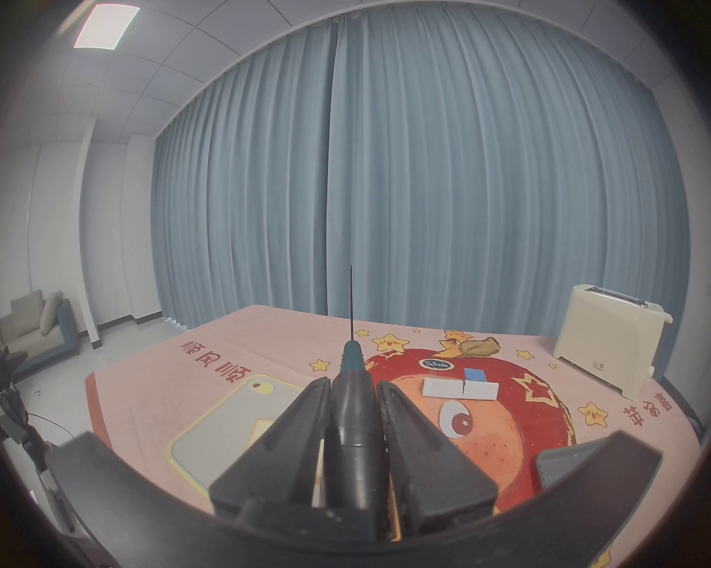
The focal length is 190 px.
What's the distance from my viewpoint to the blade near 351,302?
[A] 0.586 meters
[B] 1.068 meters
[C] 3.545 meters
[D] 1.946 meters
B
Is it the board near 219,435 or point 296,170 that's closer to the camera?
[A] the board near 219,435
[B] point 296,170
A
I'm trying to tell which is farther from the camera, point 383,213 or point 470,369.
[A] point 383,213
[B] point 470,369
A
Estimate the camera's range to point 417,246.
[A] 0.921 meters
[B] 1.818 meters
A
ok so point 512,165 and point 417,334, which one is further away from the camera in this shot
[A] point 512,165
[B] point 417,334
A
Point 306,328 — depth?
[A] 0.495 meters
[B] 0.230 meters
A
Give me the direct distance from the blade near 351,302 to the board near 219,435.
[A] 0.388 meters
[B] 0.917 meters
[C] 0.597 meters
B
